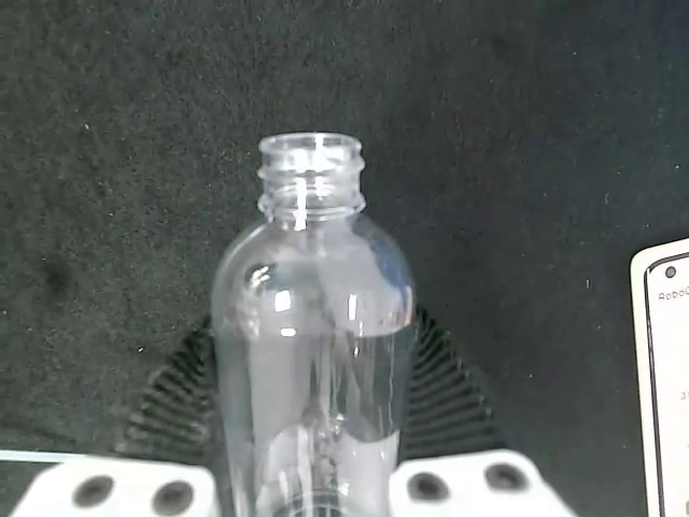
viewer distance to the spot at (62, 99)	16.4 cm
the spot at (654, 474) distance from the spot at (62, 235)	26.7 cm
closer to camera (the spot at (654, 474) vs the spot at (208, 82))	the spot at (208, 82)
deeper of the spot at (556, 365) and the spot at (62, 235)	the spot at (556, 365)
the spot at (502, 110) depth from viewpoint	18.4 cm
